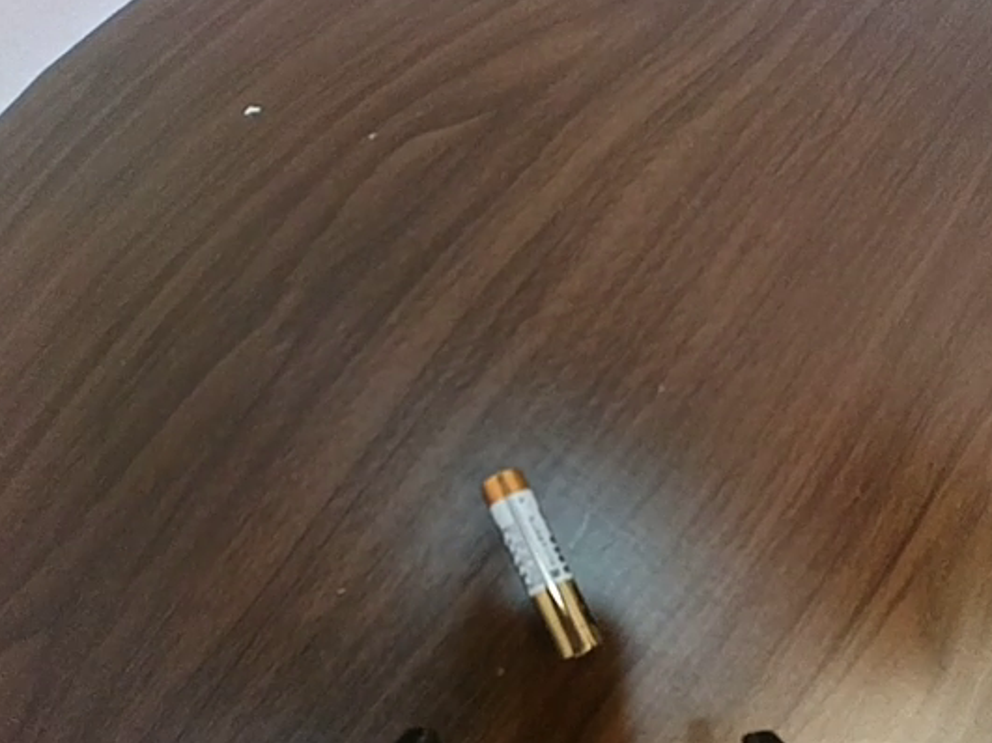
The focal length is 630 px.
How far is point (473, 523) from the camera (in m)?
0.142
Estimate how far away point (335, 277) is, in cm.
16.0
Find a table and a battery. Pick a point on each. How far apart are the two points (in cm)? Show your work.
Table: pixel (867, 251), depth ≈ 16.9 cm
Battery: pixel (542, 562), depth ≈ 13.1 cm
Gap in the image plane ≈ 12.4 cm
Depth gap = 16.9 - 13.1 = 3.8 cm
Total distance = √(gap in the image plane² + depth gap²) = √(12.4² + 3.8²) = 13.0 cm
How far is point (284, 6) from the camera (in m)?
0.201
